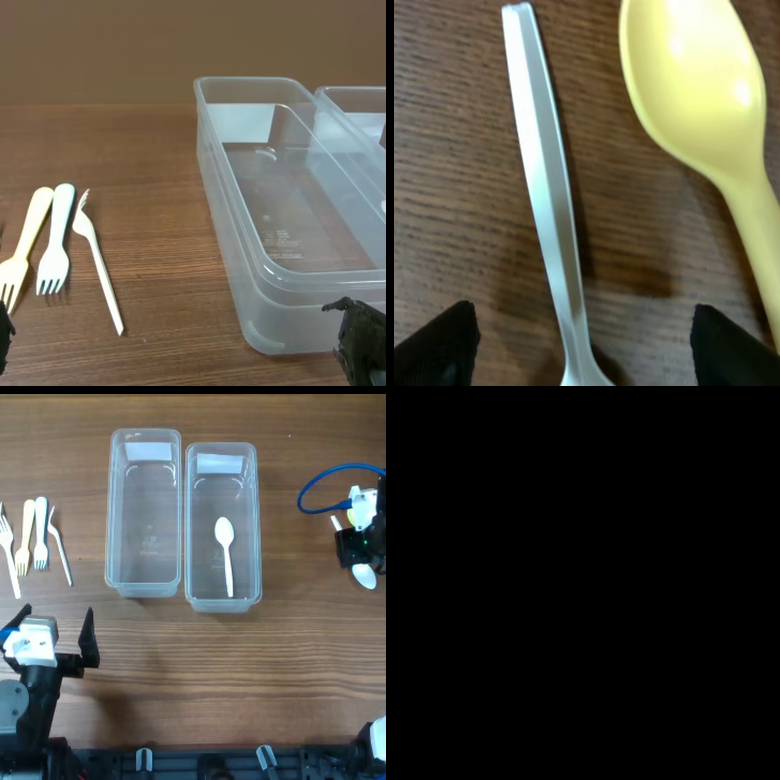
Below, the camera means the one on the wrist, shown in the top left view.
the forks located at column 26, row 252 left or right of hand	Left
the empty container located at column 317, row 214 ahead of fingertips along the gripper's axis	260 mm
lateral gap from the gripper to the empty container located at column 317, row 214	153 mm right
viewer distance to the forks located at column 26, row 252	317 mm
